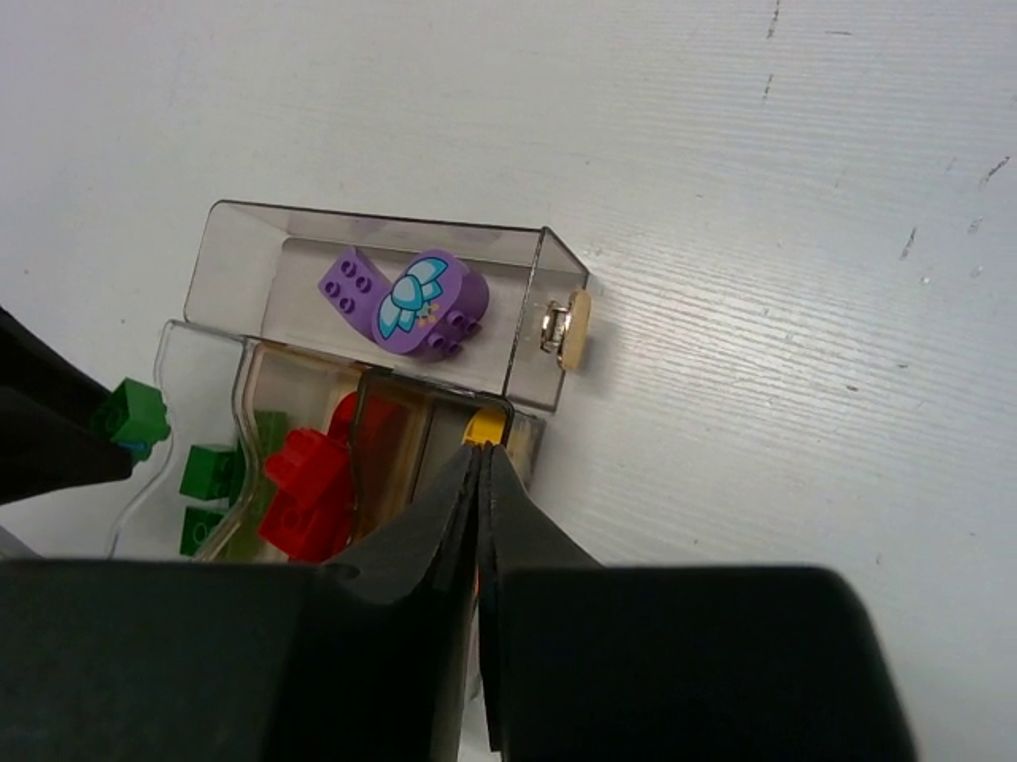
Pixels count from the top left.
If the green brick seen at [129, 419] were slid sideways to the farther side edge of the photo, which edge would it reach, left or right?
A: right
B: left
A
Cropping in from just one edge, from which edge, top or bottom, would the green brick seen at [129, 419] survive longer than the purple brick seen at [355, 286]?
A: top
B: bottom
A
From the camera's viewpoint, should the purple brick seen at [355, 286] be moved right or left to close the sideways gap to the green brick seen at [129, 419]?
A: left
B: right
A
